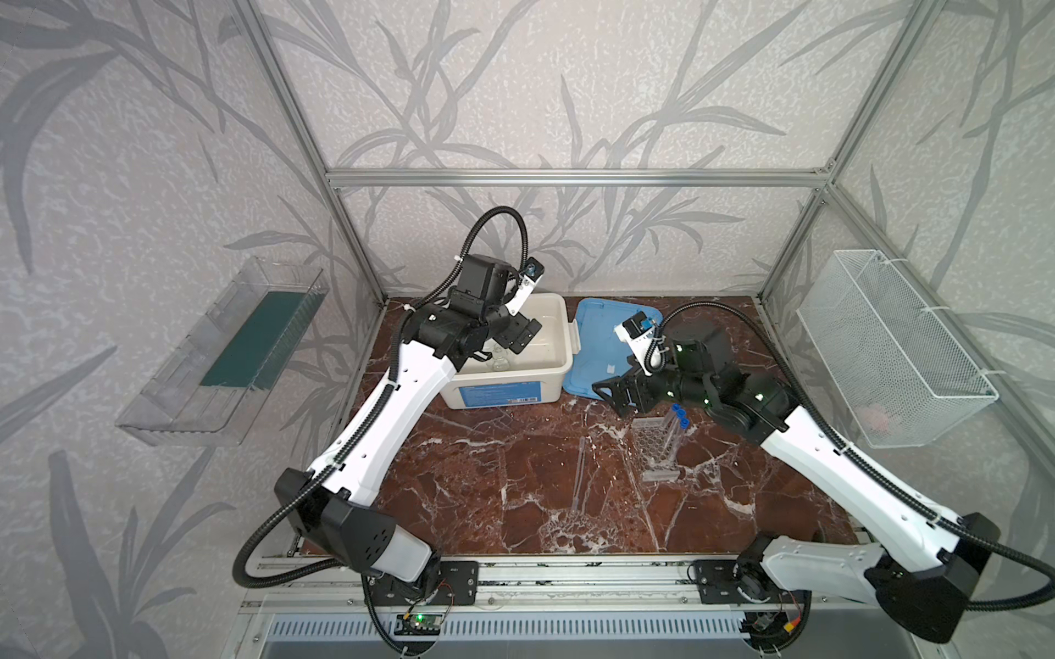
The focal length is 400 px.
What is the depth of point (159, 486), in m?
0.587
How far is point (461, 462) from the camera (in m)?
0.909
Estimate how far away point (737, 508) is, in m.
0.844
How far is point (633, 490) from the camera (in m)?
0.865
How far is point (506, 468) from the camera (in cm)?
90.0
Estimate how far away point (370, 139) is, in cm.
91.5
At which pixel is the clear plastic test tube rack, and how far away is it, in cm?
(659, 457), 89.4 cm
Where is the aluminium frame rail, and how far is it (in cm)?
(335, 178), 95.5 cm
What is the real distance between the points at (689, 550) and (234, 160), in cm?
111.7
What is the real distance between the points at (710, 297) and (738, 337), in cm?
15.8
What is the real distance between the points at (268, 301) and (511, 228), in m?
0.583
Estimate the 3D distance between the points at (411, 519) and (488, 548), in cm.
17.1
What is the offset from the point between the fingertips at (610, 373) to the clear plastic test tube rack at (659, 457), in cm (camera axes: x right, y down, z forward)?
13.3, 20.5, 18.1
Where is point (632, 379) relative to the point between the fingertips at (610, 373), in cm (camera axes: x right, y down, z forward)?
1.8, -0.3, -10.5
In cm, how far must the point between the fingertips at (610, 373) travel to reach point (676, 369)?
14.2
